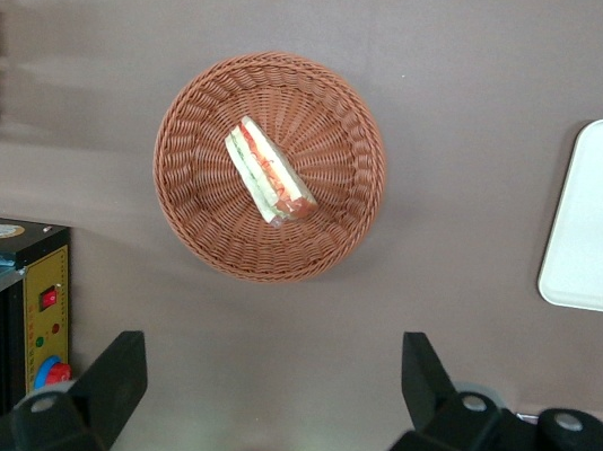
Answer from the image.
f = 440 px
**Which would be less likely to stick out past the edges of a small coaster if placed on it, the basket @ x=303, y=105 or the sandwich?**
the sandwich

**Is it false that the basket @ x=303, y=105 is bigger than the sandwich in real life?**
no

